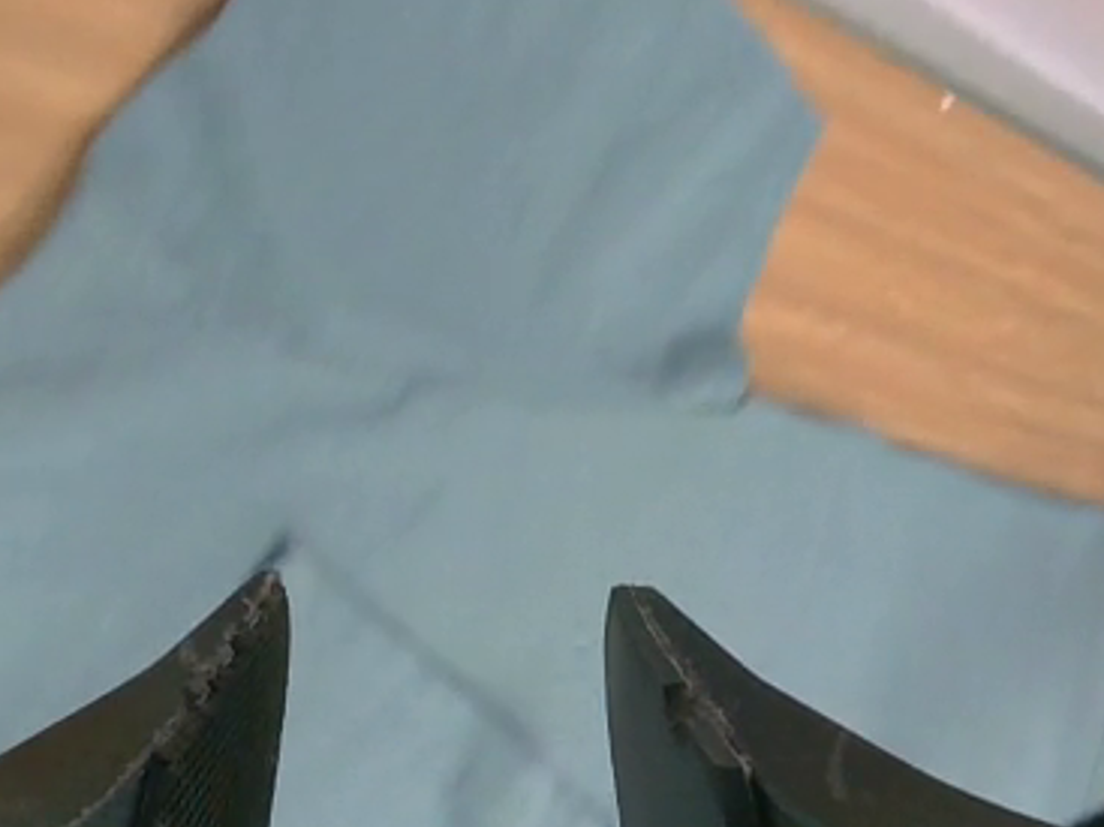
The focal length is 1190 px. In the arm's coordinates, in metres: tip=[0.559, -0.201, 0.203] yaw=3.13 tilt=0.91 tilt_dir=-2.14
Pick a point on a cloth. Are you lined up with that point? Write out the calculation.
Cloth: at (374, 308)
Spot straight below the gripper: (54, 441)
Gap right in the image ≈ 0.092 m
Gap up in the image ≈ 0.032 m
Image right, in the arm's axes = (cos(yaw), sin(yaw)) = (cos(3.13), sin(3.13)) = (-1.000, 0.012)
Image up, in the arm's axes = (-sin(yaw), cos(yaw)) = (-0.012, -1.000)
Move = gap right · image right + gap up · image up = 0.092 · (-1.000, 0.012) + 0.032 · (-0.012, -1.000) = (-0.092, -0.031) m
New position = tip + move = (0.559, -0.201) + (-0.092, -0.031) = (0.467, -0.232) m
Length of the move = √((-0.092)² + (-0.031)²) = 0.097 m
Lined up (within 0.02 m)? 0.097 ≥ 0.02, so no
